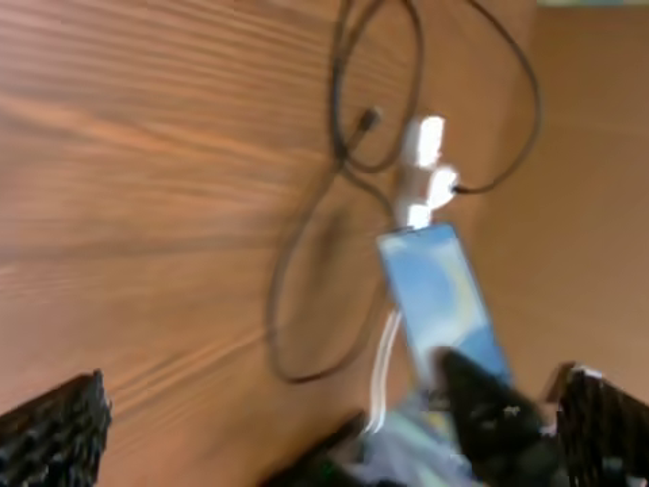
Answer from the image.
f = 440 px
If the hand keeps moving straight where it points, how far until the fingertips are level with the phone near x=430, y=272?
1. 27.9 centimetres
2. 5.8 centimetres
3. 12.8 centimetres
1

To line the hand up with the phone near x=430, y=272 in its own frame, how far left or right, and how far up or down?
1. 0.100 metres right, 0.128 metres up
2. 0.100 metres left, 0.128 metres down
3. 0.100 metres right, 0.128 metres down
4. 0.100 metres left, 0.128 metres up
3

